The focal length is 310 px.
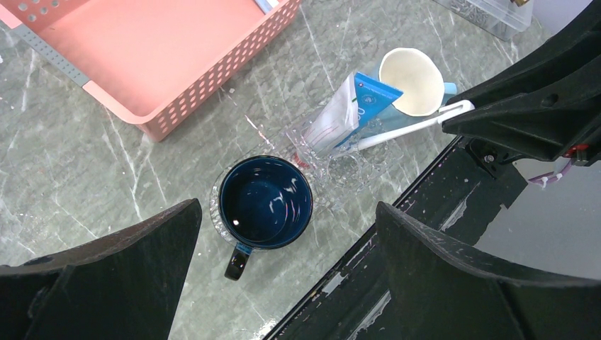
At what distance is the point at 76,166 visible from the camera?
1.097 feet

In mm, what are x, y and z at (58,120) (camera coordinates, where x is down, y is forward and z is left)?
(-59, 342, 272)

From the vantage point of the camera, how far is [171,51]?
392 millimetres

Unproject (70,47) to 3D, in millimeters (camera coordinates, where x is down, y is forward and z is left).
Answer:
(-150, 362, 275)

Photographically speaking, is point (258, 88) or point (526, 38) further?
point (526, 38)

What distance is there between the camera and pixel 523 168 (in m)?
0.488

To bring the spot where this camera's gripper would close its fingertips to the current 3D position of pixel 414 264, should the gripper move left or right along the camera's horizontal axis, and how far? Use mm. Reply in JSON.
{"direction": "right", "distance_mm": 44}

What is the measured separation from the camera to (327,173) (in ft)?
1.320

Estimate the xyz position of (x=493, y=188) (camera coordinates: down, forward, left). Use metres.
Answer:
(0.025, 0.463, -0.296)

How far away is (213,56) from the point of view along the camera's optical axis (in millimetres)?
405

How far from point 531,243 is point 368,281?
277 millimetres

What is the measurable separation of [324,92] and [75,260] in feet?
1.300

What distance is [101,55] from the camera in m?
0.369

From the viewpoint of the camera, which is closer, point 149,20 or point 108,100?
point 108,100

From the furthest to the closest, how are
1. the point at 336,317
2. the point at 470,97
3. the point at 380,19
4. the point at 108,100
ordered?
the point at 380,19
the point at 336,317
the point at 108,100
the point at 470,97

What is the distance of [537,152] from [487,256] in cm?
19.5

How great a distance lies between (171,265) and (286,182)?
20.9 centimetres

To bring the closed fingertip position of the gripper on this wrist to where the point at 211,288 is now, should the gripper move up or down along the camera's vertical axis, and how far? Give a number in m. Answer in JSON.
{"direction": "down", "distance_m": 0.112}

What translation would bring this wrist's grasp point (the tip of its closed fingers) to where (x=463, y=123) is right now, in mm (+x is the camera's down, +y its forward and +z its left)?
(-56, 90, -135)

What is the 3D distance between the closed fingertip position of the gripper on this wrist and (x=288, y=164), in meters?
0.154

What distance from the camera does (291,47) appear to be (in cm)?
44.1

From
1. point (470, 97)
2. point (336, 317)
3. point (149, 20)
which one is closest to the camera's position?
point (470, 97)

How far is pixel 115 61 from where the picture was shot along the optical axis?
14.62 inches

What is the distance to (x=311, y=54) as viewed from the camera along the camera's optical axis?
446mm

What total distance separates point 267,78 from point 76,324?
387mm

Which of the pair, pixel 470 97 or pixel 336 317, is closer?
pixel 470 97

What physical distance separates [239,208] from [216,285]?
0.292 ft
